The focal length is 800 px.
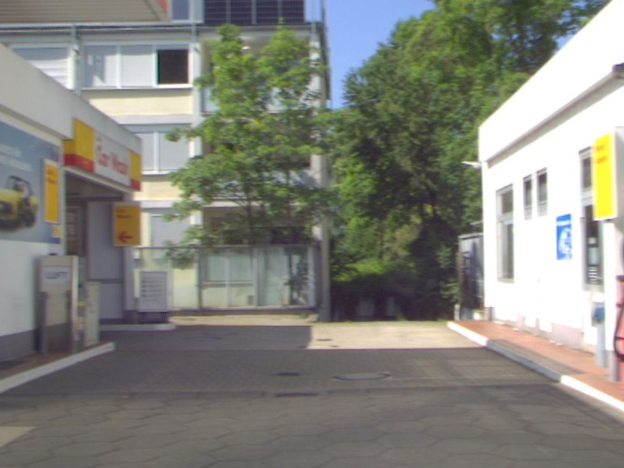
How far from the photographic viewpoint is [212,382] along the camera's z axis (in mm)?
10383

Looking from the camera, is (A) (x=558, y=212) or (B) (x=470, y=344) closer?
(A) (x=558, y=212)

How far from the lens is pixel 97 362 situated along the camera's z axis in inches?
479

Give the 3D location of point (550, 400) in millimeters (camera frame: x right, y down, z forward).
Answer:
(2539, 1701, 8345)

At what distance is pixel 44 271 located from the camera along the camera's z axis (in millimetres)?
12493

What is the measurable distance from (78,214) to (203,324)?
4165 millimetres

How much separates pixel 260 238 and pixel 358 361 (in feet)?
42.1

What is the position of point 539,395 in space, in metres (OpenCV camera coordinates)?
(2.53, 1.71, 8.67)

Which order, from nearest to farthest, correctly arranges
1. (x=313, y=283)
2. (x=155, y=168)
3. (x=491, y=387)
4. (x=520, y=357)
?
(x=491, y=387) < (x=520, y=357) < (x=313, y=283) < (x=155, y=168)

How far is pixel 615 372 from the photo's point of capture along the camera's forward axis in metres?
8.54

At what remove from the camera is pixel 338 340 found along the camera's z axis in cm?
1637

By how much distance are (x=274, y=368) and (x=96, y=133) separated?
6067 mm

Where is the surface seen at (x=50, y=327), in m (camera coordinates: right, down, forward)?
(-4.09, 1.43, 12.73)

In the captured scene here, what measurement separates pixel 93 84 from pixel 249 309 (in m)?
9.60

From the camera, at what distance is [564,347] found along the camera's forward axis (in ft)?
40.5

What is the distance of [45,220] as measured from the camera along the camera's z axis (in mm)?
12954

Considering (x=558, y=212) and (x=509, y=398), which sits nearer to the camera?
(x=509, y=398)

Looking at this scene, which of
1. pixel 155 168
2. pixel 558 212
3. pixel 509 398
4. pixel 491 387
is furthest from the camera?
pixel 155 168

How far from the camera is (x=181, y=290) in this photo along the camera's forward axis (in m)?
27.0

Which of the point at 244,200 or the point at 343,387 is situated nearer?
the point at 343,387

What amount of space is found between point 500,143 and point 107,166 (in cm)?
790

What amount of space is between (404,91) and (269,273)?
15.7 m

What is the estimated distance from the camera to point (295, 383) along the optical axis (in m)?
10.3
